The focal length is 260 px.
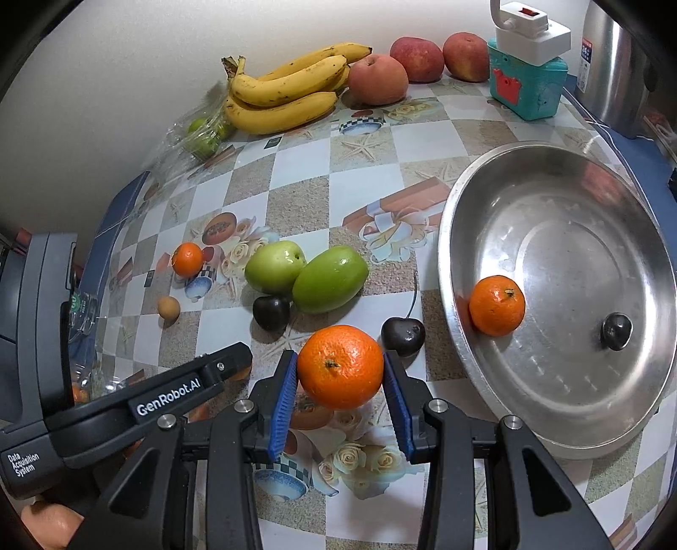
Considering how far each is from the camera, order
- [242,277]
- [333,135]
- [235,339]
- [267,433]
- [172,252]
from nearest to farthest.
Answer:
1. [267,433]
2. [235,339]
3. [242,277]
4. [333,135]
5. [172,252]

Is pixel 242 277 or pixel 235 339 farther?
pixel 242 277

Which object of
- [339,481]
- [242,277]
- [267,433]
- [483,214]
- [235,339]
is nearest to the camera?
[267,433]

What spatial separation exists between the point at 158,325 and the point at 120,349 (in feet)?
0.366

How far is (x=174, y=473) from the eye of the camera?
47 millimetres

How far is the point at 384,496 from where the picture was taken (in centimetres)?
13.1

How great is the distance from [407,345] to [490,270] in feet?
0.266

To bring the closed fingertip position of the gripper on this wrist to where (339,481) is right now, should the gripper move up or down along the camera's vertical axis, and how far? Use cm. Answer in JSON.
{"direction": "down", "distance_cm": 9.4}

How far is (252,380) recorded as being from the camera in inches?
7.48

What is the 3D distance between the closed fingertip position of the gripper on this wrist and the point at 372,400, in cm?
5.0

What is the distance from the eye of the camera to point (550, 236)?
15.0cm

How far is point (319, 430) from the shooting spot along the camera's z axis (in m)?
0.160

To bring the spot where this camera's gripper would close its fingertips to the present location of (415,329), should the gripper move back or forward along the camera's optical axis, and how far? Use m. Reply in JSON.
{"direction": "forward", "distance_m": 0.020}

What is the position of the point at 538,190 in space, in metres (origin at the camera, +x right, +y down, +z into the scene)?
(0.170, -0.085, 0.159)

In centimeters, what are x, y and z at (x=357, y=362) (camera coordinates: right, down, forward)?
(0.8, 2.9, 10.3)

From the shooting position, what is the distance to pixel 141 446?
0.051 m

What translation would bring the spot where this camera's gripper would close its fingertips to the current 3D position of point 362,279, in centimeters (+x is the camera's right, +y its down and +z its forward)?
(1.5, -4.4, 3.8)

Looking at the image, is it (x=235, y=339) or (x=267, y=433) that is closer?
(x=267, y=433)

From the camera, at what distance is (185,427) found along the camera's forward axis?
2.64 inches

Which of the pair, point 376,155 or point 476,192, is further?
point 376,155

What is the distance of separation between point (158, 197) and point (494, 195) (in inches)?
19.05

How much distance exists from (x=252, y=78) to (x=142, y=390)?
0.381 m

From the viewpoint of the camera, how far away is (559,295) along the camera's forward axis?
136 mm

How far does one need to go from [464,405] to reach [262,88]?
0.388 meters

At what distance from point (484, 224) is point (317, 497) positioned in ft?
0.767

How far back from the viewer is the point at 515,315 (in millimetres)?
121

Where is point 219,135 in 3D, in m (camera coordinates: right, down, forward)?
(-0.183, -0.243, 0.322)
